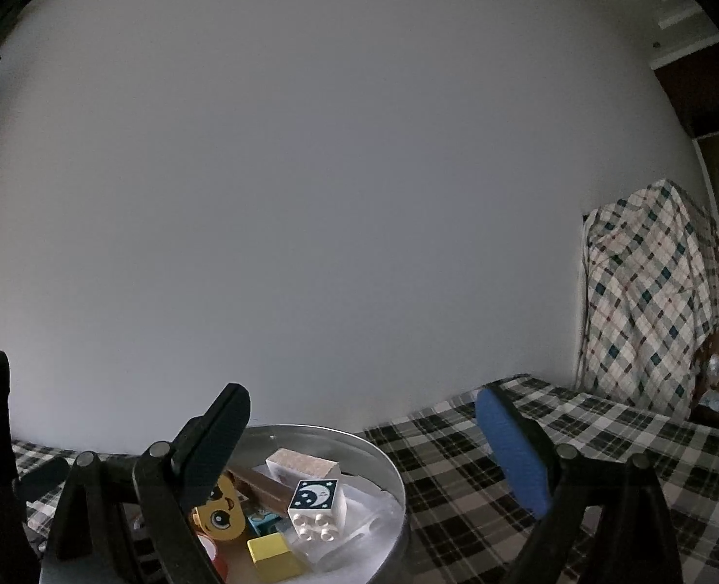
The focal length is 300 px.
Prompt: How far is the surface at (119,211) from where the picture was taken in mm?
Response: 325 mm

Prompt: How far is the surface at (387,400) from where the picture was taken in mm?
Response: 414 mm

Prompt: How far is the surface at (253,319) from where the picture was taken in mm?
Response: 373 mm

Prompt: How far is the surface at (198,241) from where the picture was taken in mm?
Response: 355 mm

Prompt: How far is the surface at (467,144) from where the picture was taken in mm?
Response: 445 mm

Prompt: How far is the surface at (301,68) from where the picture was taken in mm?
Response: 371 mm

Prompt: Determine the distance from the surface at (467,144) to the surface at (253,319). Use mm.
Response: 438 mm

